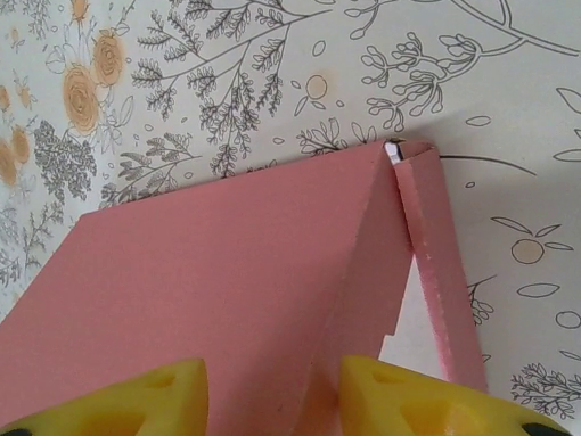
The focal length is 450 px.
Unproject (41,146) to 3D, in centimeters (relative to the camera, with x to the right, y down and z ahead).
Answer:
(-18.1, -5.2, 31.2)

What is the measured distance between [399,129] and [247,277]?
7.2 centimetres

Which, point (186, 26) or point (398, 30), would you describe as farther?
point (186, 26)

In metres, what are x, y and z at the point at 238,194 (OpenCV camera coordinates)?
(-0.019, -0.009, 0.161)

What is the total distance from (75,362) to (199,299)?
5.5cm

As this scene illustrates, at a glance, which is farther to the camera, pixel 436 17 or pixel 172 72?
pixel 172 72

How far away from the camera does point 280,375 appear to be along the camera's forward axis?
95 mm

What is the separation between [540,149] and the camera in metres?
0.13

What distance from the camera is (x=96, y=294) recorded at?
0.17 m

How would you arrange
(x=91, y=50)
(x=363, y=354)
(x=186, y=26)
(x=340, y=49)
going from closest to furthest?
(x=363, y=354), (x=340, y=49), (x=186, y=26), (x=91, y=50)

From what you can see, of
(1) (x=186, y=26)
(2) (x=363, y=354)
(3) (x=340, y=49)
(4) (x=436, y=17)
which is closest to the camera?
(2) (x=363, y=354)

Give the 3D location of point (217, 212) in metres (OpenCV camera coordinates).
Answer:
(-0.027, -0.002, 0.160)

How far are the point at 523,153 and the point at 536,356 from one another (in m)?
0.06

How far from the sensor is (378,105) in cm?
15.3

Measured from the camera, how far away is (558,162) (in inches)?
4.96

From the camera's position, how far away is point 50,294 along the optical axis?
0.20m

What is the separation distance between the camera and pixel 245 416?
0.09 metres

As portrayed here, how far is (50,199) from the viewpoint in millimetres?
323

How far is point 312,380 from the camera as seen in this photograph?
0.302 ft

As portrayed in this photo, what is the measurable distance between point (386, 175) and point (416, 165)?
0.01m

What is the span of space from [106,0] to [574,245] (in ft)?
0.78

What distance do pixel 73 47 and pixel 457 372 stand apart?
0.862 feet
